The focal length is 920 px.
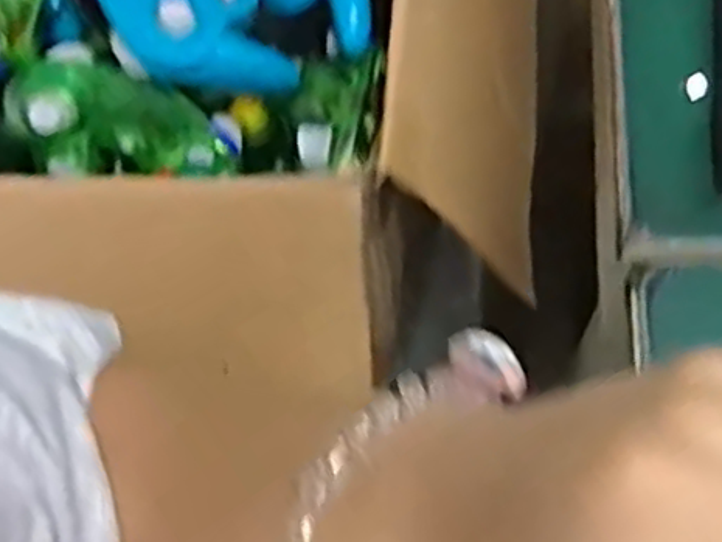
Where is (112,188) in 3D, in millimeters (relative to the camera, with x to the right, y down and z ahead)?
(-122, -42, 484)

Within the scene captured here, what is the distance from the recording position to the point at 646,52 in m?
0.44

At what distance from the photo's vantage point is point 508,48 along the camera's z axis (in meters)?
0.67

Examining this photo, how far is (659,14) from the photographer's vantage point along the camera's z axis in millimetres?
446

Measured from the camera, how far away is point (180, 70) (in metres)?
0.49

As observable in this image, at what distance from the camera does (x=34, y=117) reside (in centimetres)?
50.6

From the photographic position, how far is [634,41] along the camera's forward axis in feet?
1.46

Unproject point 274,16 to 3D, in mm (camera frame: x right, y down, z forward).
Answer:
(-48, -149, 543)

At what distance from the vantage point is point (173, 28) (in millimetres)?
487

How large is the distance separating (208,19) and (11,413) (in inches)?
11.82

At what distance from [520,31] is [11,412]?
0.54m

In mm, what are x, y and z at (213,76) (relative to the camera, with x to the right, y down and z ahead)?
(-78, -106, 512)

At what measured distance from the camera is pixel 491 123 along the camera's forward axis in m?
0.61

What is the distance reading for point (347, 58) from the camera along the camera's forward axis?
544mm

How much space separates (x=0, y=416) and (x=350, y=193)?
255mm
